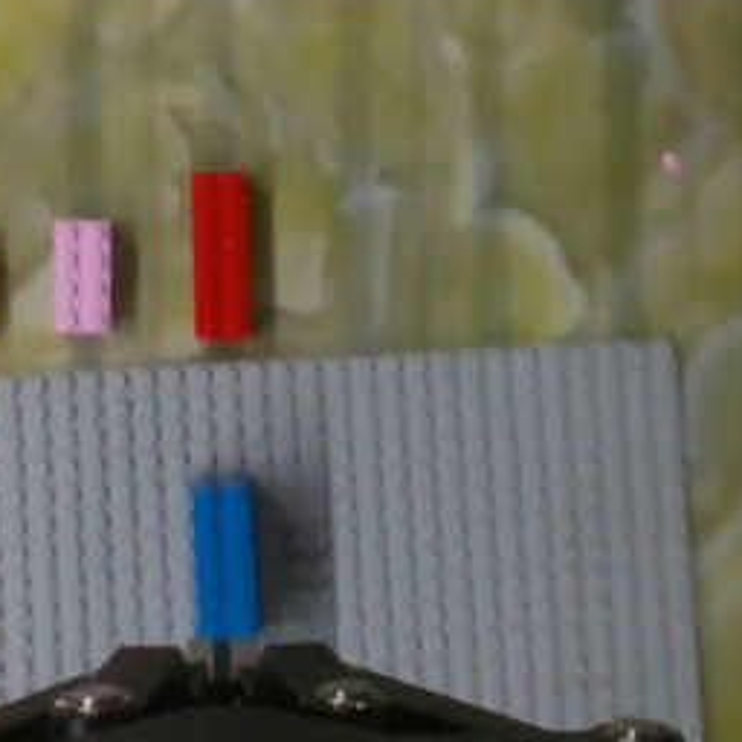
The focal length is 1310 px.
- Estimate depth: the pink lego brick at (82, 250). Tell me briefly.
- 370 mm from the camera.
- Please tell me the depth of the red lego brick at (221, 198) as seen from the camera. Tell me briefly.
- Close to 372 mm.
